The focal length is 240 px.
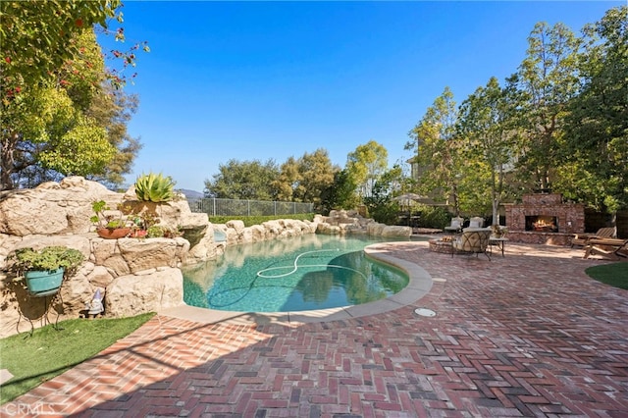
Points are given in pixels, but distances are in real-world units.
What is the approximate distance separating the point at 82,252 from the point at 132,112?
16776mm

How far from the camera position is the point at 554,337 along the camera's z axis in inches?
128

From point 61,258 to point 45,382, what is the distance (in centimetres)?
186

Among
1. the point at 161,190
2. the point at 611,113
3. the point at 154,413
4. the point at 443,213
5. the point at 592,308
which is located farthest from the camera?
the point at 443,213

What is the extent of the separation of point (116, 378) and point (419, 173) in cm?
2574

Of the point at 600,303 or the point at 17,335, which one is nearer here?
the point at 17,335

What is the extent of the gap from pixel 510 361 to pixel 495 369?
310 mm

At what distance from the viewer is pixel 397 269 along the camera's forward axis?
7.76m

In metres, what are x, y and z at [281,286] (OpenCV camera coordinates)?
(-0.94, 2.19, 6.91)

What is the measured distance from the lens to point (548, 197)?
11586 mm

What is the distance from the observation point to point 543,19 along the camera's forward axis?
41.3 feet

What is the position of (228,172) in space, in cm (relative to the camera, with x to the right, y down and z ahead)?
(-819, -351, 2316)

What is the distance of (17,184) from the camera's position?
39.4 ft

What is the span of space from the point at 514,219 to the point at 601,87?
20.3 ft

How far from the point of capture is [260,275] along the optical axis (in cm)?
782

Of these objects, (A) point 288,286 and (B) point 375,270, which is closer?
(A) point 288,286

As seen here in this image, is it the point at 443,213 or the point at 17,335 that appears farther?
the point at 443,213

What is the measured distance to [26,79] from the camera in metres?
3.18

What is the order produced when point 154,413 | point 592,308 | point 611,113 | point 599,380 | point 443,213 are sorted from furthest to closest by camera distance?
point 443,213 > point 611,113 > point 592,308 > point 599,380 > point 154,413

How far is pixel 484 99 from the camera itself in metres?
14.2

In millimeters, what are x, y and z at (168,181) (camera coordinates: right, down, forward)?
(-4316, -828, 7188)

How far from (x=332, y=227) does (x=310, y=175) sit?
22.7ft

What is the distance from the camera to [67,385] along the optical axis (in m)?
2.39
